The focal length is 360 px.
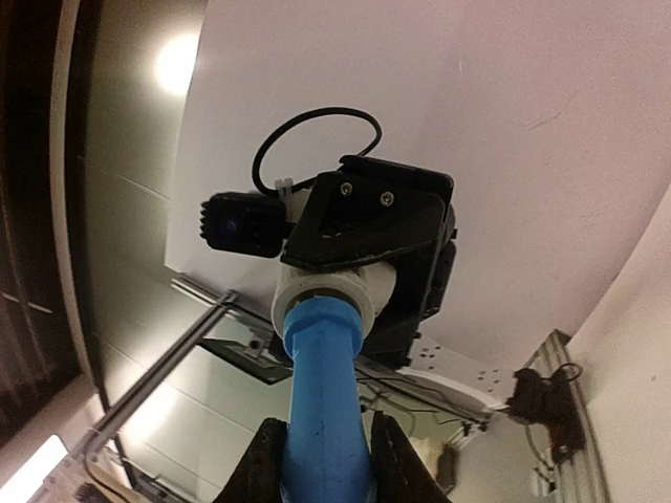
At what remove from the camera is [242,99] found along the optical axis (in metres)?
0.66

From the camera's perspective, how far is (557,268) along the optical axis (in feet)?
2.02

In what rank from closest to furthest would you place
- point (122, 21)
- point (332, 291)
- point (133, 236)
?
1. point (332, 291)
2. point (122, 21)
3. point (133, 236)

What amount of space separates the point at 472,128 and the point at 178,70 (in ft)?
3.21

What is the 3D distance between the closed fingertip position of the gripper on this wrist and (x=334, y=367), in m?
0.02

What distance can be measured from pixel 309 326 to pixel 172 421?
2204 mm

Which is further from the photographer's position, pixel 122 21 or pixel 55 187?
pixel 55 187

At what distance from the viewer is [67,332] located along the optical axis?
6.629 ft

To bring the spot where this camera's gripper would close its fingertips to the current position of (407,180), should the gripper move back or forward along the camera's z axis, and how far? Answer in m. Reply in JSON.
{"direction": "forward", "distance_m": 0.087}

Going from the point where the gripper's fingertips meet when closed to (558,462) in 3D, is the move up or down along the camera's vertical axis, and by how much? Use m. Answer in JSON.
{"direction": "down", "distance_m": 0.298}

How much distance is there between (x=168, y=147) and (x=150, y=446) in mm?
2185

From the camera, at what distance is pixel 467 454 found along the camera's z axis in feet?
2.48

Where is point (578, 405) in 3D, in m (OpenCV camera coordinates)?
(0.433, 0.264, 0.483)

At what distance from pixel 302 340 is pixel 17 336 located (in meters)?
2.42

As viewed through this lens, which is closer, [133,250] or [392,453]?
[392,453]

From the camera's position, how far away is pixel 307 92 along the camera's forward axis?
24.56 inches

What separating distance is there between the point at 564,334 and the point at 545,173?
1.117 ft

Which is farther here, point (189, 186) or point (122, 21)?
point (122, 21)

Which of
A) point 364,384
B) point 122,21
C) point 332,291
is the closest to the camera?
point 332,291

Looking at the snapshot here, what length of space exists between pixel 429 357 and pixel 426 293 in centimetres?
39.6

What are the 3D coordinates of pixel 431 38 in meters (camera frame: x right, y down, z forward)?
(0.176, -0.365, 0.525)

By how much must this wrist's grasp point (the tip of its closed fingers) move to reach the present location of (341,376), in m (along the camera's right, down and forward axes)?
(0.001, -0.017, 0.001)

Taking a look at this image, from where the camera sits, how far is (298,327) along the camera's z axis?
0.12 m

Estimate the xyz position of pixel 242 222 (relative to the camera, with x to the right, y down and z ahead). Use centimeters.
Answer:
(-5.3, -1.8, 22.0)

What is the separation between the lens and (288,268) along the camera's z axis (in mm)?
136

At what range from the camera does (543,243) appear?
605 mm

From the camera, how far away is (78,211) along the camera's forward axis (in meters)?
1.45
